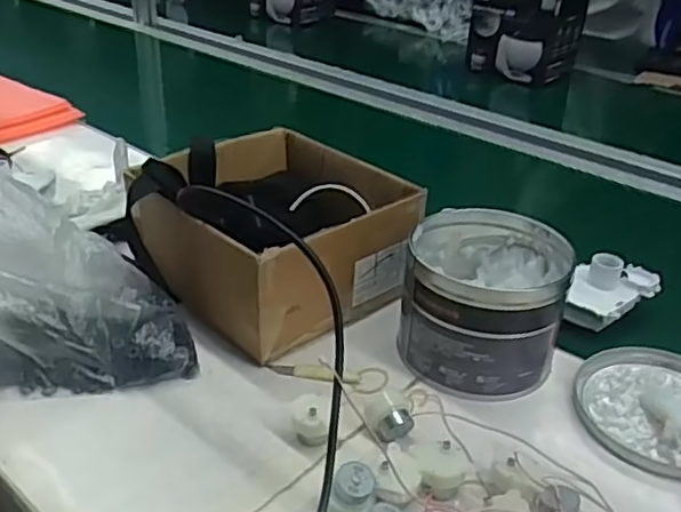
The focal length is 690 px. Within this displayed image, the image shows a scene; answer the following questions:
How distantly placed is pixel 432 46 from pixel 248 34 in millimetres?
436

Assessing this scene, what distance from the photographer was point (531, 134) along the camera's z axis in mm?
1060

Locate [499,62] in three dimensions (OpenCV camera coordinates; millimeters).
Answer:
(289, -352, 1249)

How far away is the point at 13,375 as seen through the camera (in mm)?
514

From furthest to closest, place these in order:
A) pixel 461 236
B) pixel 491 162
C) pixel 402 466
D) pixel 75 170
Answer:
pixel 491 162 → pixel 75 170 → pixel 461 236 → pixel 402 466

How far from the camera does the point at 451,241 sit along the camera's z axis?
0.594m

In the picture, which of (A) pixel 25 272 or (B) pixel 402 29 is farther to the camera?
(B) pixel 402 29

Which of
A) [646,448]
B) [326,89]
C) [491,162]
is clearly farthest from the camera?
[491,162]

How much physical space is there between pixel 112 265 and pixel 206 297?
0.081 meters

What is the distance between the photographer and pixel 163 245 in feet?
1.996

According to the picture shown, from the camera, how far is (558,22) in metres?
1.153

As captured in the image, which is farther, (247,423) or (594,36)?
(594,36)

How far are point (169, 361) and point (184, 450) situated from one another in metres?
0.077

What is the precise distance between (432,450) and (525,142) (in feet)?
2.243

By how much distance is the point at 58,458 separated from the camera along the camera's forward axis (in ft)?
1.533

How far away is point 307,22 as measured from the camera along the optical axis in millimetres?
1532

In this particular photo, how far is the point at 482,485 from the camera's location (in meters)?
0.455

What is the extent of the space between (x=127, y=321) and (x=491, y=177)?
0.998 meters

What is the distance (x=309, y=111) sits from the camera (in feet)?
5.262

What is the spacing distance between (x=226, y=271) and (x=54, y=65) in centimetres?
213.0

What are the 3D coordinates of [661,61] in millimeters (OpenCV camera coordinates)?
(639, -389, 1372)

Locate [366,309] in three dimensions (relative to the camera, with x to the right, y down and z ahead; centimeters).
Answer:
(2.3, 4.7, 60.5)

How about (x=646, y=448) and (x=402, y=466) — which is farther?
(x=646, y=448)
